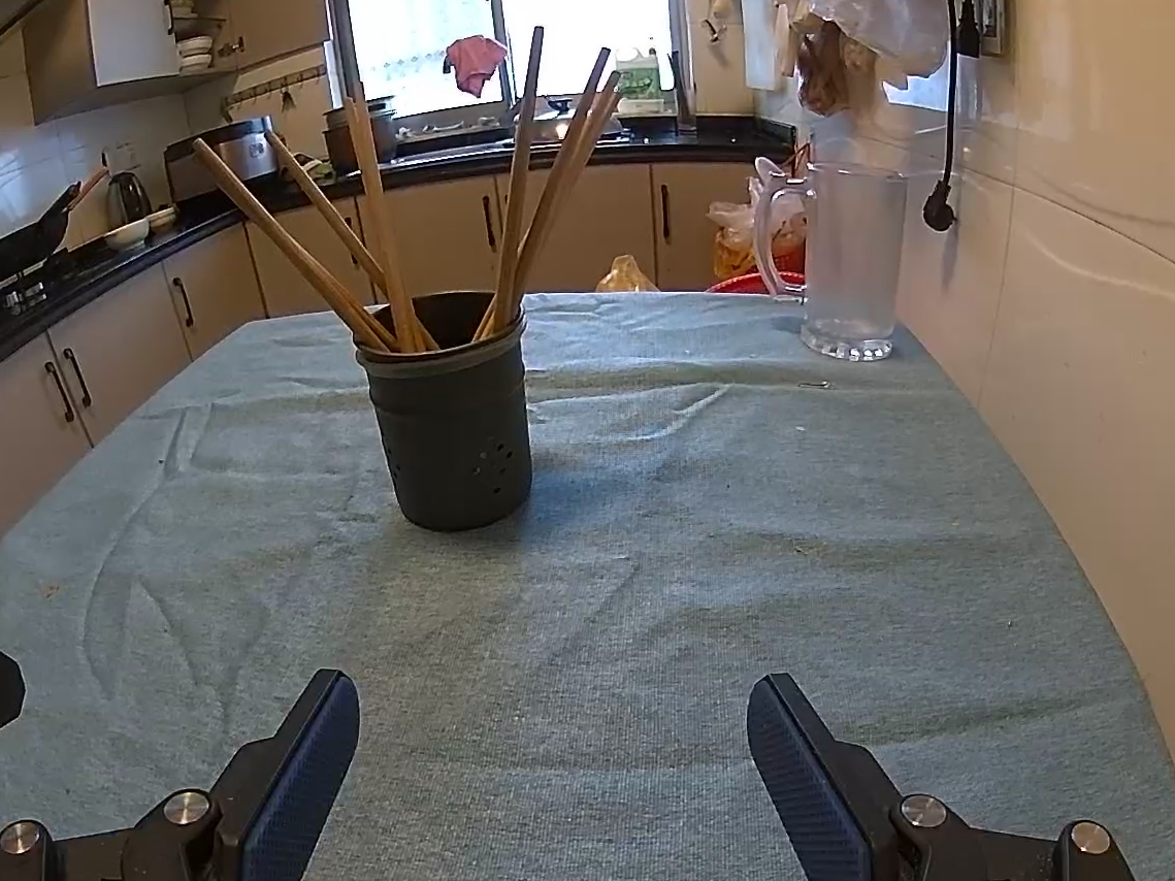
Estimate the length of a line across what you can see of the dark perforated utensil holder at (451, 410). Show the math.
Real size ≈ 12.2 cm
Opposite edges: (437, 294), (451, 530)
Size in the image = √((451 - 437)² + (530 - 294)²) = 236 px
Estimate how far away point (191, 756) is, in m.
0.21
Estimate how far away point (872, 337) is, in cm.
44.3
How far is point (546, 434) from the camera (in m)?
0.38
